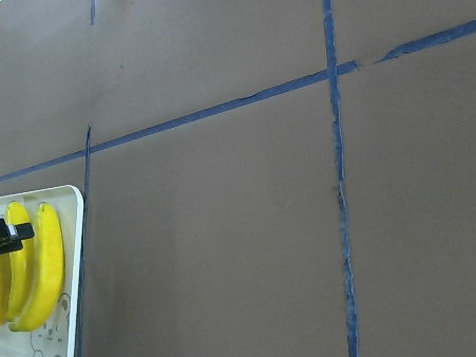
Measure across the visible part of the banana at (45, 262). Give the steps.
Real size ≈ 16.5 cm
Edge pixels: (30, 329), (57, 216)
Apparent size = √((57 − 30)² + (329 − 216)²) = 116 px
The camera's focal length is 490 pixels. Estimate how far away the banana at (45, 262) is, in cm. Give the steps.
Depth = focal length × real size ÷ apparent size = 490 × 16.5 ÷ 116 = 69.7 cm
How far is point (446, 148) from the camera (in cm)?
37.4
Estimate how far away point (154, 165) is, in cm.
61.2
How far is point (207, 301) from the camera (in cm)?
51.7
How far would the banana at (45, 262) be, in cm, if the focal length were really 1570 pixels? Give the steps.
Depth = focal length × real size ÷ apparent size = 1570 × 16.5 ÷ 116 = 223.3 cm
